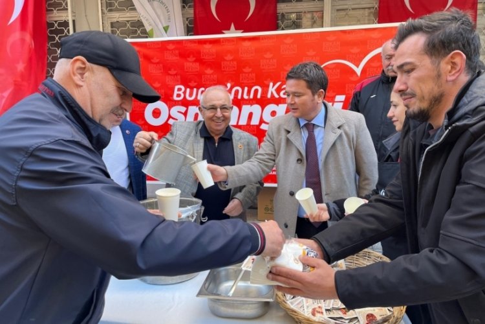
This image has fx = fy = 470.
<question>hey which is further back, the stainless steel pitcher at [166, 161] or the cardboard box at [266, 203]</question>
<answer>The cardboard box, by depth.</answer>
<question>longest dimension the black baseball cap at [110, 59]
A rough figure will do.</question>
<answer>around 28 cm</answer>
<question>Width across the stainless steel pitcher at [166, 161], please. A rough figure will do.</question>
<answer>The stainless steel pitcher at [166, 161]: about 19 cm.</answer>
<question>What is the length of the stainless steel bowl at [187, 215] at its widest or tallest, whichever is longer? A rough figure will do.</question>
<answer>I'd put the stainless steel bowl at [187, 215] at 32 cm.</answer>
<question>the depth at the metal serving tray at [240, 295]? A rough figure will do.</question>
<answer>149 cm from the camera.</answer>
<question>Guess the length of the white paper cup at [169, 202]. A rough figure will do.</question>
<answer>Roughly 11 cm.</answer>
<question>How broad is the white paper cup at [169, 202]? A rough figure will do.</question>
<answer>7 cm, roughly.</answer>
